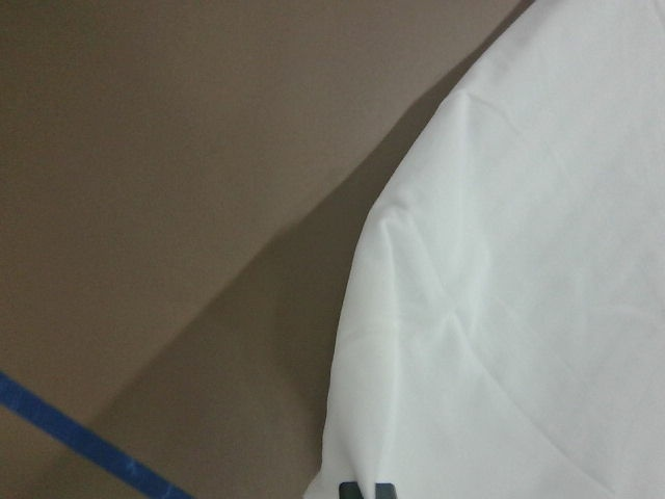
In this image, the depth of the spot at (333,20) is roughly 229 mm.
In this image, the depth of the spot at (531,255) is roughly 283 mm.
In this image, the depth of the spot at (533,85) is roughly 275 mm.
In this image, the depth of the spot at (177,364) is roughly 212 mm.
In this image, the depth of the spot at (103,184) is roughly 197 mm.
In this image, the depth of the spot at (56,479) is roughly 196 mm.
